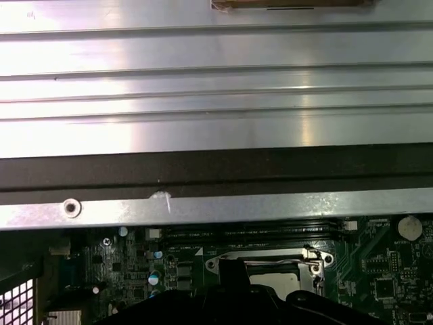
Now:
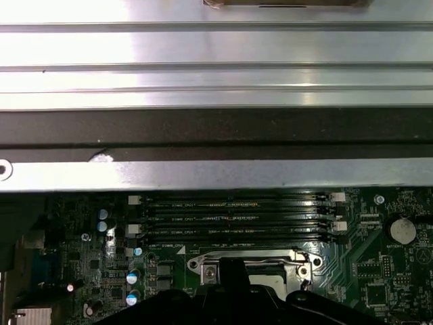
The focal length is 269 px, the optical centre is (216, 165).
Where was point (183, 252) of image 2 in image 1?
[201, 253]
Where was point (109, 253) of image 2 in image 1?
[130, 256]
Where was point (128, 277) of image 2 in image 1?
[150, 279]
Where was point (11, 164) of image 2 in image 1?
[80, 203]
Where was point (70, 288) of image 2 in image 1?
[96, 291]
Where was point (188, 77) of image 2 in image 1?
[199, 82]
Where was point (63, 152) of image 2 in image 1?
[125, 190]
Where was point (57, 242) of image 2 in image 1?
[80, 247]
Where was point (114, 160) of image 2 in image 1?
[171, 196]
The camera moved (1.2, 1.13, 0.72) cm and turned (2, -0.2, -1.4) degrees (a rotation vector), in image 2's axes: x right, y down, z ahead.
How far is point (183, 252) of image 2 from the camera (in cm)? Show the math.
Match in image 1: (201, 253)
Lens distortion: small
With the camera's turn undone = (201, 253) rotated by (-2, 0.2, 1.4) degrees = (199, 263)
Shift in x = 199 - 183 = 16 px
Pixels from centre = 199 - 216 = -17 px
Depth = (focal length · move right - pixels from centre · move ahead) / shift = (269 · 1.2 - (-17) · 0.72) / 16 = (322.8 - (-12.24)) / 16 = 335.04 / 16 = 20.9 cm
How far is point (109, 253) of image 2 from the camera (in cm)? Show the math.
Match in image 1: (130, 256)
Lens distortion: small
With the camera's turn undone = (130, 256) rotated by (-2, 0.2, 1.4) degrees = (128, 264)
Shift in x = 128 - 109 = 19 px
Pixels from centre = 128 - 216 = -88 px
Depth = (focal length · move right - pixels from centre · move ahead) / shift = (269 · 1.2 - (-88) · 0.72) / 19 = (322.8 - (-63.36)) / 19 = 386.16 / 19 = 20.3 cm
